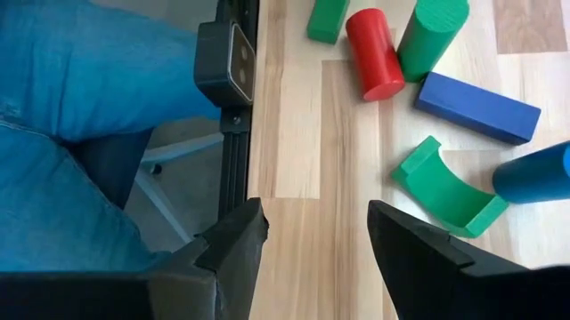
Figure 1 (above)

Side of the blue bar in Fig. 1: right.
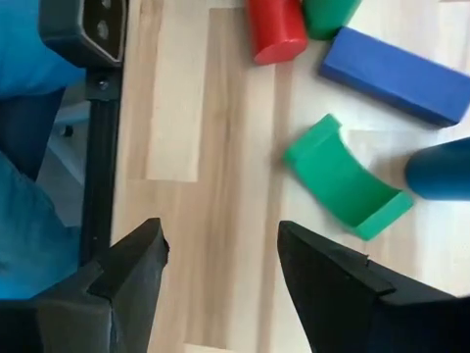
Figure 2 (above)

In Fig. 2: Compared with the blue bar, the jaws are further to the left in the image.
